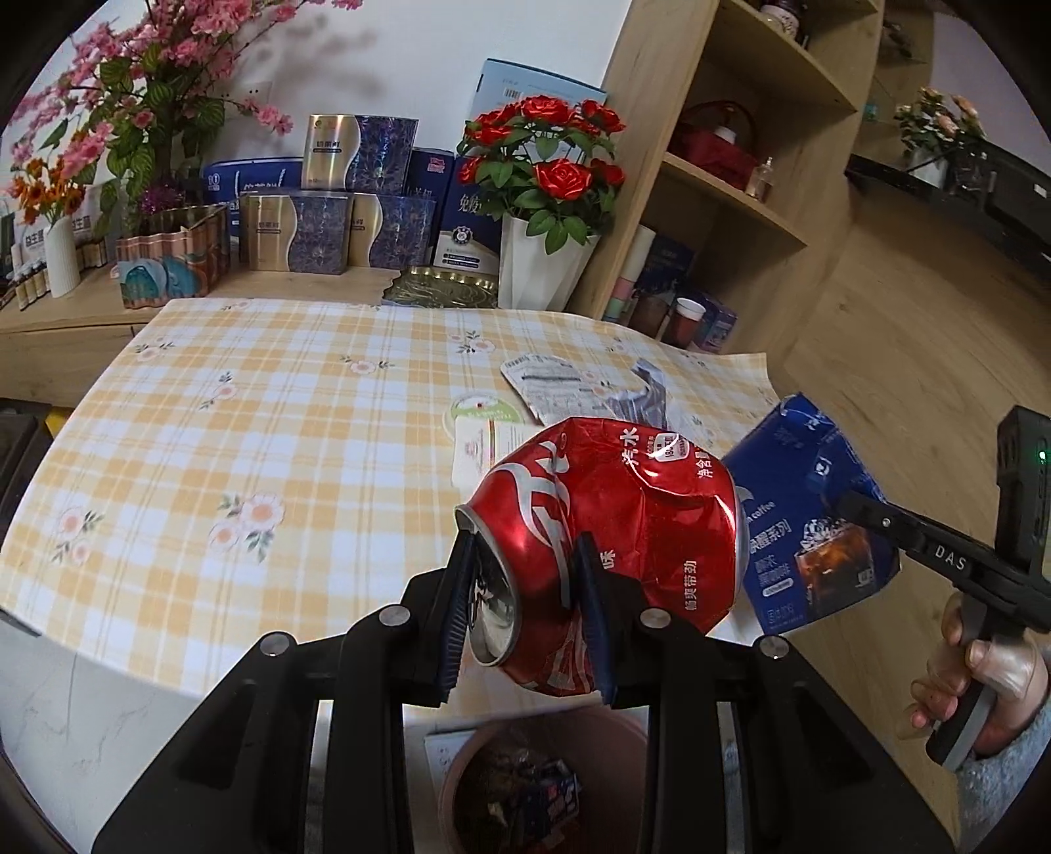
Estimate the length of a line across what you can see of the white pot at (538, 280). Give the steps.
Real span ≈ 14.2 cm
Opposite edges: (499, 260), (578, 278)
Span in the image = √((578 − 499)² + (278 − 260)²) = 81 px
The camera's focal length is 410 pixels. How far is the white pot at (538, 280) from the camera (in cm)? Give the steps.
Depth = focal length × real span ÷ span in the image = 410 × 14.2 ÷ 81 = 71.9 cm
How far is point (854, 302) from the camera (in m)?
0.631
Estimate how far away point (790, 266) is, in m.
0.691
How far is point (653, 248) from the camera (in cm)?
89.1
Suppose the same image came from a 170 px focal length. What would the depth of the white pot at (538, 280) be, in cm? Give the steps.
Depth = focal length × real span ÷ span in the image = 170 × 14.2 ÷ 81 = 29.8 cm
